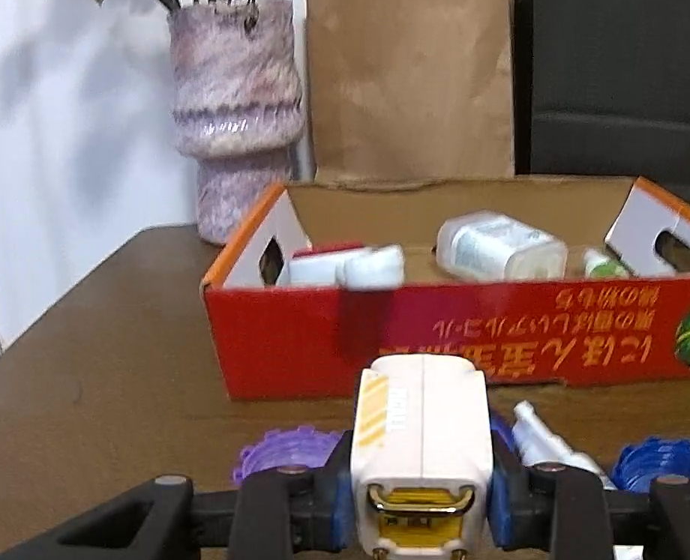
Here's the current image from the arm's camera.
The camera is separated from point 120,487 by 10 inches.
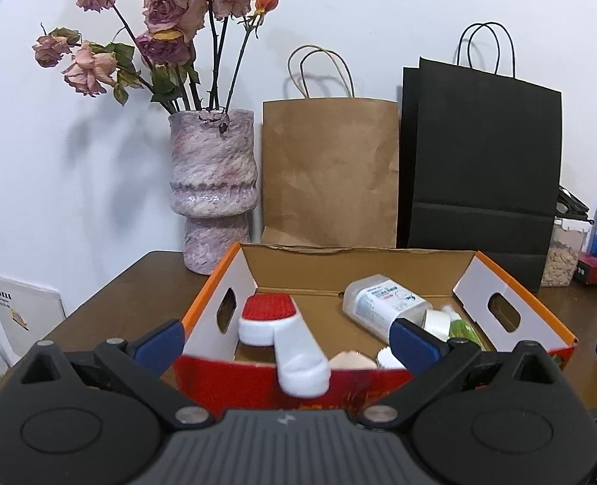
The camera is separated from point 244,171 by 17 inches.
